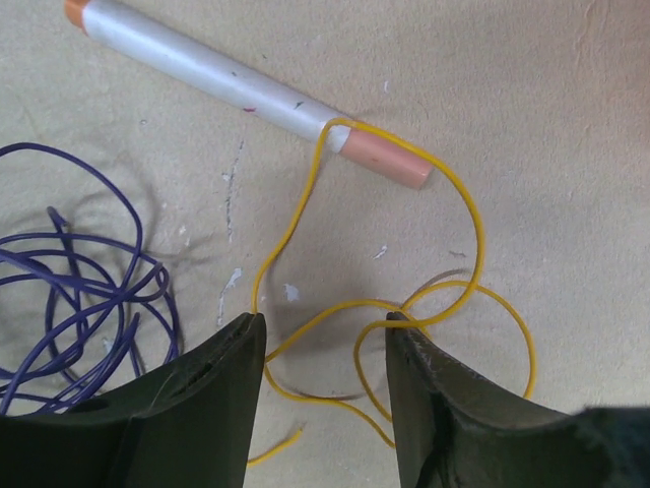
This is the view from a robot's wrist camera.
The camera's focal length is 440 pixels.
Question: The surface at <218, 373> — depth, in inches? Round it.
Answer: 4 in

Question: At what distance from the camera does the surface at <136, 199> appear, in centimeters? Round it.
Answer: 16 cm

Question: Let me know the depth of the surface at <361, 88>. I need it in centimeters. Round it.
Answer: 15 cm

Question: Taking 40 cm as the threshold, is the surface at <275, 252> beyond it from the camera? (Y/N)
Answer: N

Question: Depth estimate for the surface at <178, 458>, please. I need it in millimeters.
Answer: 70 mm

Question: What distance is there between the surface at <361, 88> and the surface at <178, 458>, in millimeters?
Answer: 124 mm

